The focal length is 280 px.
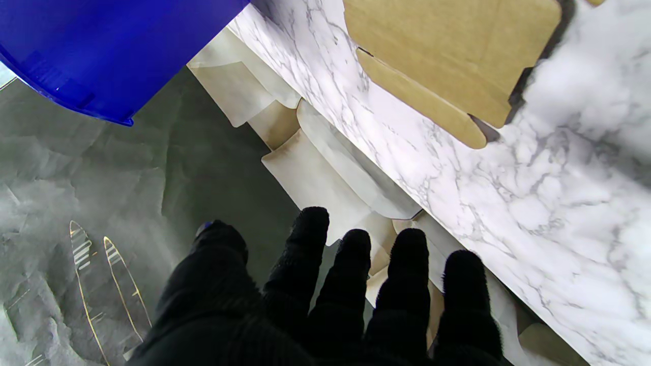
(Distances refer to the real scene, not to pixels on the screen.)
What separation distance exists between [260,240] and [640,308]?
0.642 m

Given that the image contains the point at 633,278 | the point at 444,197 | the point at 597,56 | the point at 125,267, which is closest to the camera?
the point at 597,56

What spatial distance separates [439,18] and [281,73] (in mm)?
419

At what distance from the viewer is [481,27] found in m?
0.146

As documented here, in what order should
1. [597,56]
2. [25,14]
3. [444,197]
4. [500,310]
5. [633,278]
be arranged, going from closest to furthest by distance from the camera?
[597,56] < [633,278] < [25,14] < [444,197] < [500,310]

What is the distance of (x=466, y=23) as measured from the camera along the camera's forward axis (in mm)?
151

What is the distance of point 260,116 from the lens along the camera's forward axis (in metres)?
0.812

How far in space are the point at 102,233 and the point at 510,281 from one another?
908 mm

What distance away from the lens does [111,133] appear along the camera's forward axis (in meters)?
0.798

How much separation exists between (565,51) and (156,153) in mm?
856

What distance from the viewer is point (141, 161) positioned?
30.05 inches

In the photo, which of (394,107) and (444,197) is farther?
(444,197)

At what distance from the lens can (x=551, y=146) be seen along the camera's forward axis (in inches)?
6.73

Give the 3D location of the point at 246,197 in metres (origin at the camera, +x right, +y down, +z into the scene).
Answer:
(-0.193, 0.009, 0.740)

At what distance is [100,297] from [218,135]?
505 millimetres

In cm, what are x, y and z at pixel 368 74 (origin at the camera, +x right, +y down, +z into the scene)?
(4.9, -11.9, 27.6)

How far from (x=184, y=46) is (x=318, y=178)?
0.462 meters

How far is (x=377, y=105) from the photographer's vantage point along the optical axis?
0.321 meters

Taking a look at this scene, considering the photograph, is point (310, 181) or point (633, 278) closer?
point (633, 278)

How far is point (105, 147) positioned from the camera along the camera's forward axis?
0.789 metres

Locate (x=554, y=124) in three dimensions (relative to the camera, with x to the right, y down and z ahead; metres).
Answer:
(0.135, -0.040, 0.159)

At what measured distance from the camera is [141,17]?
26.4 cm

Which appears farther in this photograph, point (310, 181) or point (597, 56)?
point (310, 181)
